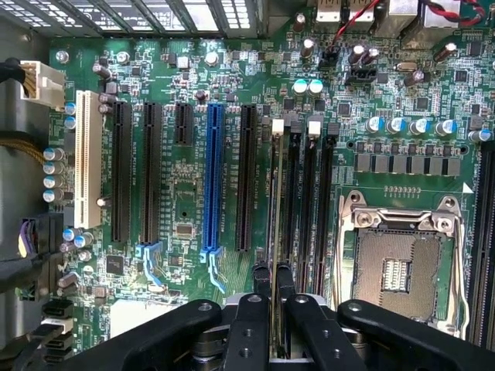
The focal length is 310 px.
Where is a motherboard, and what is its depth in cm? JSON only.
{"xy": [227, 156], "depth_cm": 19.4}
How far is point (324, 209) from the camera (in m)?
0.19
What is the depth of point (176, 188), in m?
0.20
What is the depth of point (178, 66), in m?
0.19
